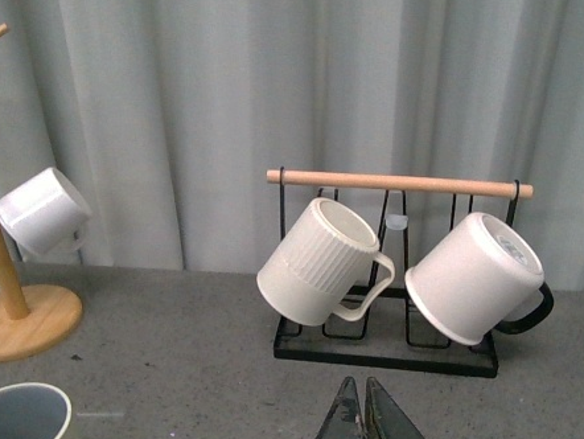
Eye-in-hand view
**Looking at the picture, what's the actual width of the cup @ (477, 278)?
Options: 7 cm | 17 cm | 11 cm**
11 cm

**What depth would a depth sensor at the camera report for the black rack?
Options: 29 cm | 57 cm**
57 cm

